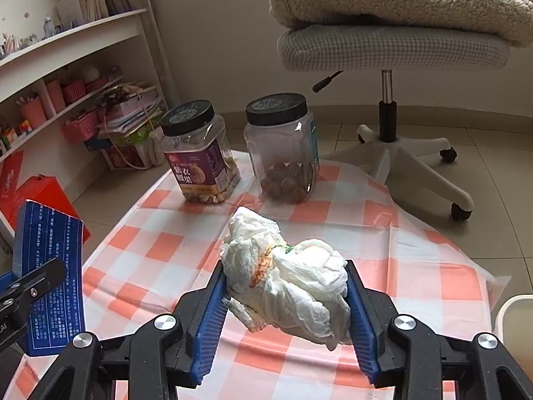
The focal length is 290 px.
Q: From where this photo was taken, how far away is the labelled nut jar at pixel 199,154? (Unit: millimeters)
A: 438 mm
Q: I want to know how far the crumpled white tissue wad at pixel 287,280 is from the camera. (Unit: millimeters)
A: 93 mm
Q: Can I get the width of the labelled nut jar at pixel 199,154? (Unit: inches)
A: 4.4 in
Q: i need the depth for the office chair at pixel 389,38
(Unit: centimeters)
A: 38.6 cm
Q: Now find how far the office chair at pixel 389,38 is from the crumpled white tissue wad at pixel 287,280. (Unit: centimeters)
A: 43.7 cm
